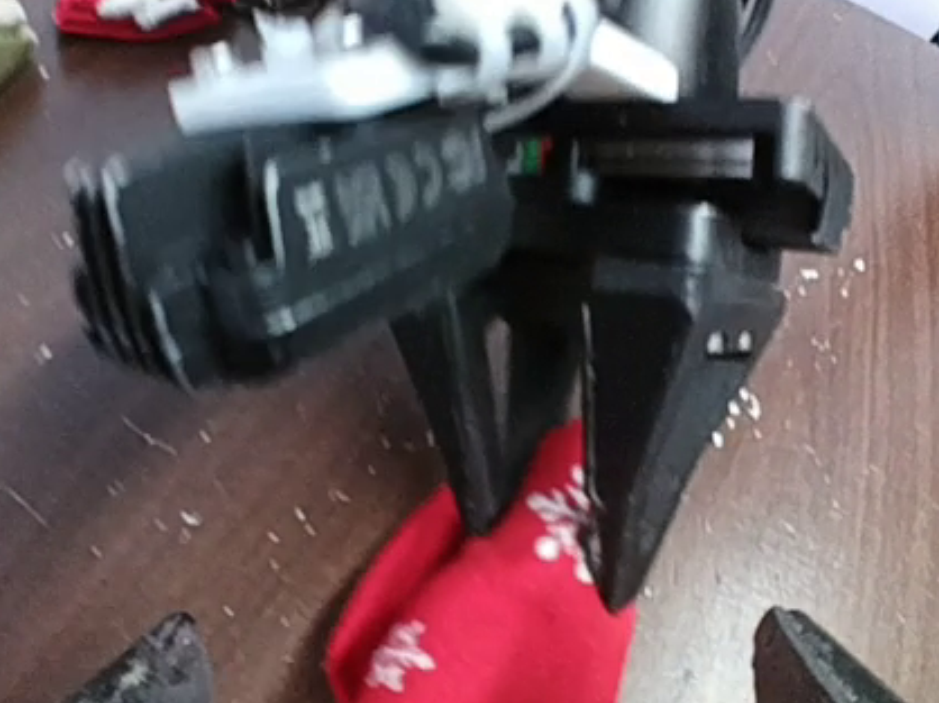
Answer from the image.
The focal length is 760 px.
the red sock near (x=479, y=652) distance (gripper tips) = 1.5 in
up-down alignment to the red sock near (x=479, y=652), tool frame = down 1.2 in
